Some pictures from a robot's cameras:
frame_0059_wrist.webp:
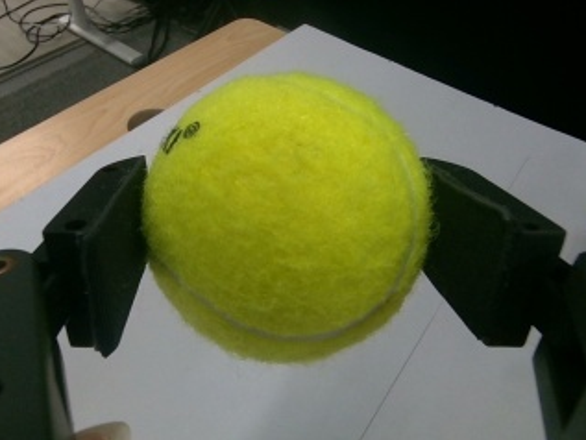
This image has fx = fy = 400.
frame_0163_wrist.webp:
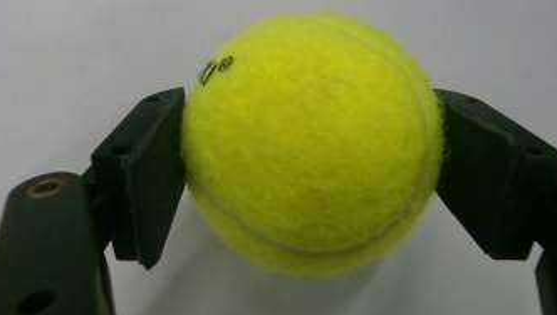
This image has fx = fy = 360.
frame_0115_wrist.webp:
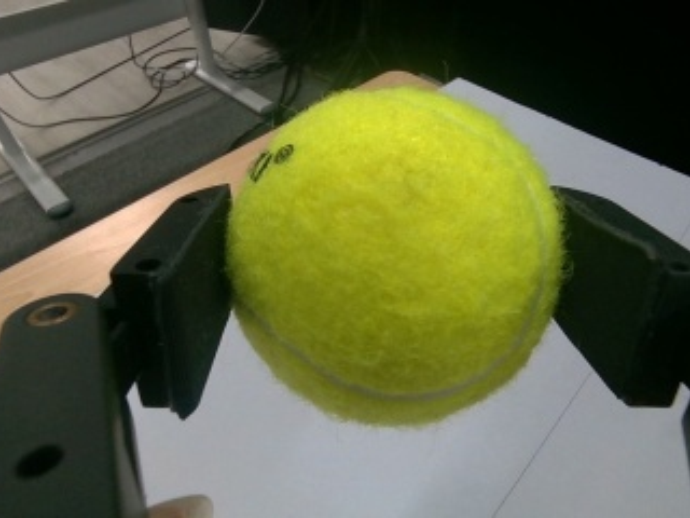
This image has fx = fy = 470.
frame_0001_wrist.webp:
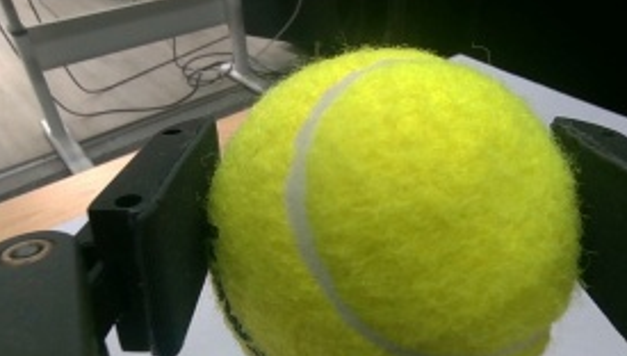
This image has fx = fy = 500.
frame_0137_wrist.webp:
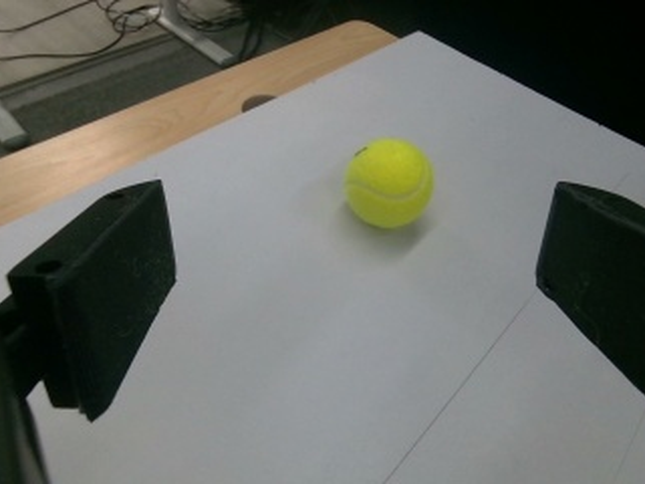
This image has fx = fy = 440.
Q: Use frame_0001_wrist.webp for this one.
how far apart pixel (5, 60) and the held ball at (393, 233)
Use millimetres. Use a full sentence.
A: The straight-line distance between pixel (5, 60) and the held ball at (393, 233) is 2908 mm.
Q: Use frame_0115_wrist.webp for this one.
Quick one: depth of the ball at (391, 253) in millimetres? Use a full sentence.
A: From where the picture was taken, the ball at (391, 253) is about 82 mm away.
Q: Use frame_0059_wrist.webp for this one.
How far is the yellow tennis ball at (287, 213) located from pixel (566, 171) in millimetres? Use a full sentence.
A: The yellow tennis ball at (287, 213) and pixel (566, 171) sit about 399 mm from each other.
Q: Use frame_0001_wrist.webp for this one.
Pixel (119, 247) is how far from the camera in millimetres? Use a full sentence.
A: In camera coordinates, pixel (119, 247) has a depth of 77 mm.
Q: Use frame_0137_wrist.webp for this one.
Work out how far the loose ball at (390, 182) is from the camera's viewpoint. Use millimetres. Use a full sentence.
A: By my estimate, the loose ball at (390, 182) is 297 mm from the camera.
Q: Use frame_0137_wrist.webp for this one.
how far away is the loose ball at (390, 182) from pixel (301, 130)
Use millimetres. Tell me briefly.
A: Straight-line distance, pixel (301, 130) to the loose ball at (390, 182): 151 mm.
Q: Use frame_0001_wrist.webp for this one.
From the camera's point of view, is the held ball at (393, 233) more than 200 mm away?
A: no
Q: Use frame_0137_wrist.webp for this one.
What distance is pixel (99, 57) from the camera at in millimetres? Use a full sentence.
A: The distance from the camera to pixel (99, 57) is 1677 mm.
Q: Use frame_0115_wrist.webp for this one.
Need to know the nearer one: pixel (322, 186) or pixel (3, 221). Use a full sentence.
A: Between pixel (322, 186) and pixel (3, 221), the one closer to the camera is pixel (322, 186).
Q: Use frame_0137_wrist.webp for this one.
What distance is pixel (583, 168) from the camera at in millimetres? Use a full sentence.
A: The depth at pixel (583, 168) is 420 mm.
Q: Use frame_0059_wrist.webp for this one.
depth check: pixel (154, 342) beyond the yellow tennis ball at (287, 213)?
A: yes
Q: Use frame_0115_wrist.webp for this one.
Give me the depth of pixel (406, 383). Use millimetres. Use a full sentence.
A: From the lens, pixel (406, 383) is about 87 mm away.
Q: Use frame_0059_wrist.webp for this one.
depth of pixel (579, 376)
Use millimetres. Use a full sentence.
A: Pixel (579, 376) appears at a camera distance of 72 mm.
